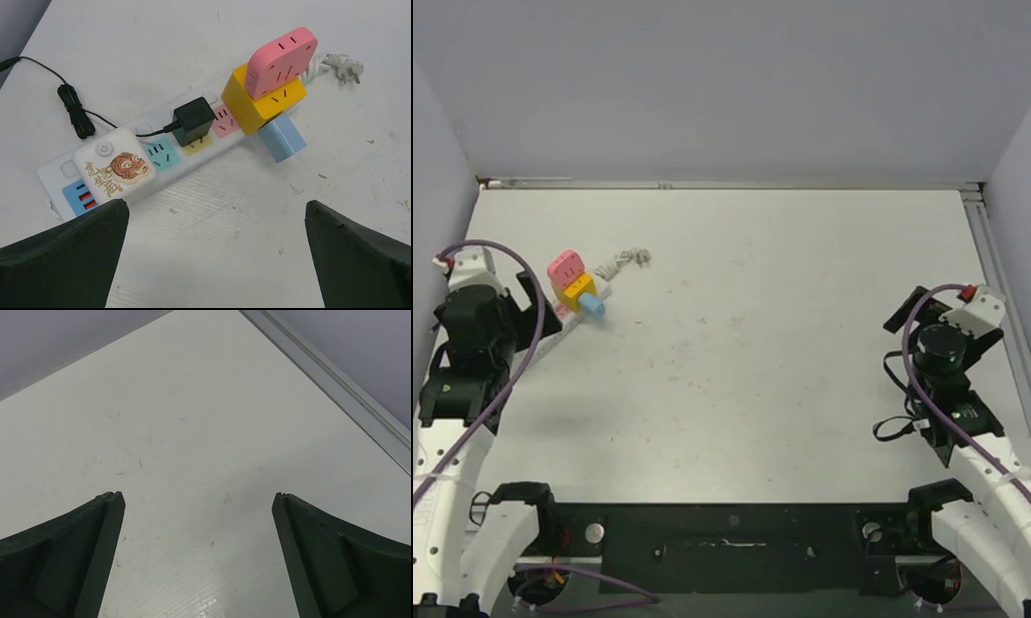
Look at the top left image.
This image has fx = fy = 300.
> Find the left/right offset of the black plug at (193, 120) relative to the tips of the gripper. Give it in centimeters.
Estimate: 2.7 cm left.
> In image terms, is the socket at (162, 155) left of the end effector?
Yes.
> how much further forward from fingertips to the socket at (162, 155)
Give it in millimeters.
The socket at (162, 155): 138 mm.
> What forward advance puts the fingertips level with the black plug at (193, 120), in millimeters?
138 mm ahead.
